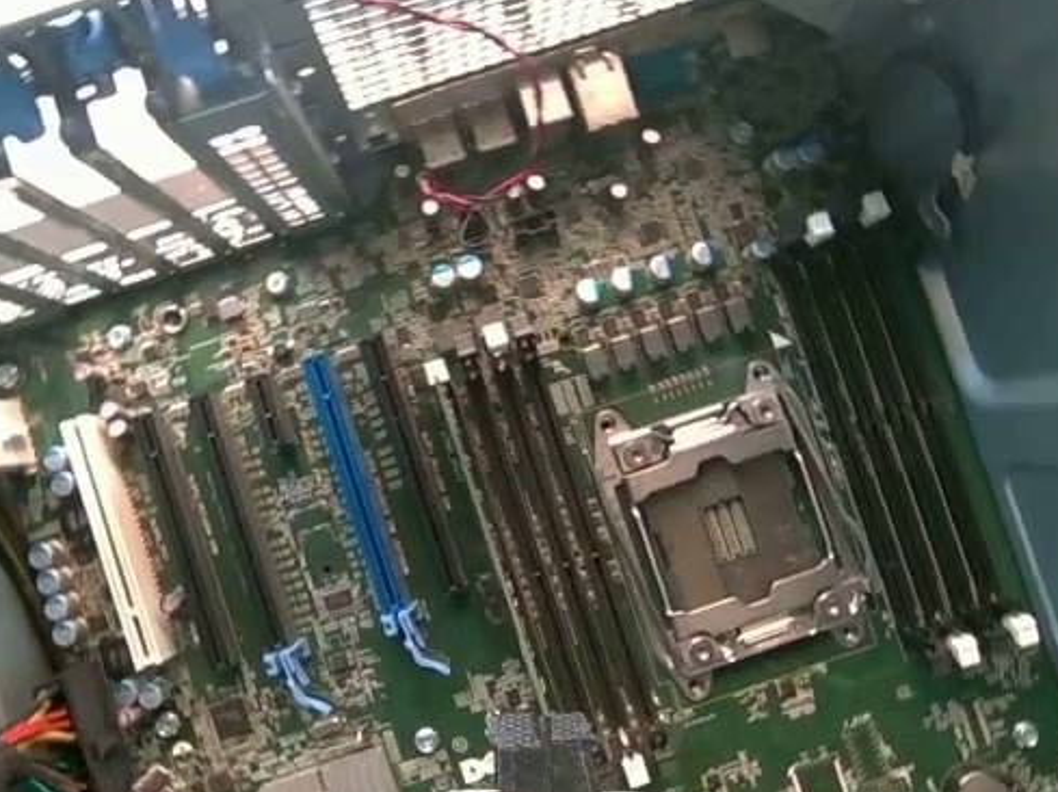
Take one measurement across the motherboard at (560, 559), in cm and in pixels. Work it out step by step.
Physical size ≈ 30.5 cm
Edge pixels: (120, 707), (963, 424)
Size in the image = √((963 − 120)² + (707 − 424)²) = 889 px
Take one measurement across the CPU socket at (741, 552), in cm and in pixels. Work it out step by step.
Physical size ≈ 8.3 cm
Edge pixels: (697, 412), (772, 647)
Size in the image = √((772 − 697)² + (647 − 412)²) = 247 px
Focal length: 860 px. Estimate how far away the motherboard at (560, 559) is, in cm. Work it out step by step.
Distance from the camera = focal length × physical size ÷ size in the image = 860 × 30.5 ÷ 889 = 29.5 cm
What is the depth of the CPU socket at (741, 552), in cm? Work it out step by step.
Distance from the camera = focal length × physical size ÷ size in the image = 860 × 8.3 ÷ 247 = 28.9 cm
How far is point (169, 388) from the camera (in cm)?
29.7
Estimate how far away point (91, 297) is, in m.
0.292
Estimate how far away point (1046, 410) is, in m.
0.256
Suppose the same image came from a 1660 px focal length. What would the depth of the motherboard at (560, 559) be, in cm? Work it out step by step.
Distance from the camera = focal length × physical size ÷ size in the image = 1660 × 30.5 ÷ 889 = 57.0 cm
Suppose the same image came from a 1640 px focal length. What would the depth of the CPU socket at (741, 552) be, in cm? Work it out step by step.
Distance from the camera = focal length × physical size ÷ size in the image = 1640 × 8.3 ÷ 247 = 55.1 cm
